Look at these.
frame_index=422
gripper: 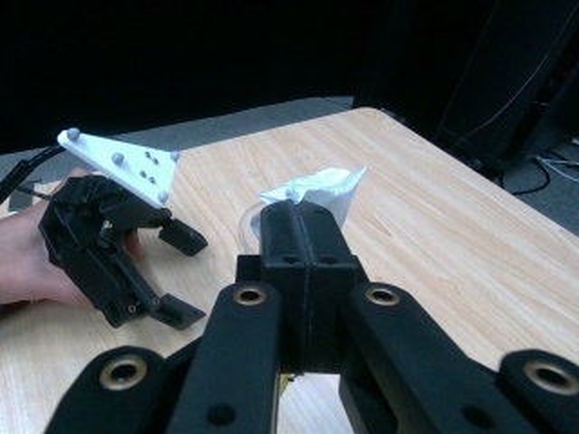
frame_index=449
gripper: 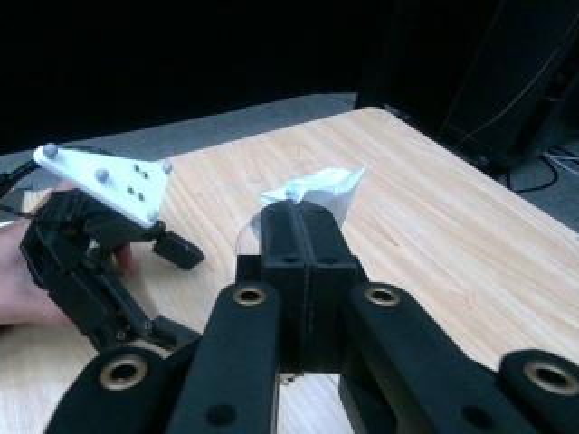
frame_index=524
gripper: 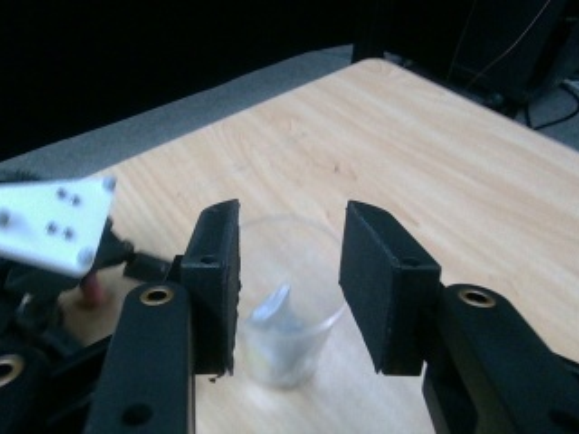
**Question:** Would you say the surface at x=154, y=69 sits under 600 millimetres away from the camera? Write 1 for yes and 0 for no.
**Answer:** 0

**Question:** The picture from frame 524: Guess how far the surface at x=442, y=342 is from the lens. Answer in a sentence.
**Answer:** The surface at x=442, y=342 sits 71 millimetres from the camera.

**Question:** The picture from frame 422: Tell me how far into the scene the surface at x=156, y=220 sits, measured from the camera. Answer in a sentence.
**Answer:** In camera coordinates, the surface at x=156, y=220 has a depth of 326 millimetres.

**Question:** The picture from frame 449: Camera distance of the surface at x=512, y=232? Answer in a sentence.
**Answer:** The surface at x=512, y=232 lies at roughly 441 millimetres from the camera.

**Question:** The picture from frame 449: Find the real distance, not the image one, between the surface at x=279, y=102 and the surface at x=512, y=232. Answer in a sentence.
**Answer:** Taking depth into account, the surface at x=279, y=102 and the surface at x=512, y=232 are 1459 millimetres apart.

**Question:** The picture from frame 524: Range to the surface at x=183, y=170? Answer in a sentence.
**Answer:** The image puts the surface at x=183, y=170 at a depth of 381 millimetres.

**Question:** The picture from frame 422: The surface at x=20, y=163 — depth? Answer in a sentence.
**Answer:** The estimated depth of the surface at x=20, y=163 from the camera is 267 millimetres.

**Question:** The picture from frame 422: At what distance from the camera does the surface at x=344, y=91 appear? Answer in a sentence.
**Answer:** The camera sees the surface at x=344, y=91 at a depth of 1919 millimetres.

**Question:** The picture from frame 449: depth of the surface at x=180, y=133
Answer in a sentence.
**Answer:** The distance from the camera to the surface at x=180, y=133 is 1503 millimetres.

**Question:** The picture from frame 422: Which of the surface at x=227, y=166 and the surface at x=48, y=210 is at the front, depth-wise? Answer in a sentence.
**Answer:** From the camera's viewpoint, the closer of the surface at x=227, y=166 and the surface at x=48, y=210 is the surface at x=48, y=210.

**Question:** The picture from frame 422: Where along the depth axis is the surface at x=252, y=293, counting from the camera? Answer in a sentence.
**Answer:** The estimated depth of the surface at x=252, y=293 from the camera is 73 millimetres.

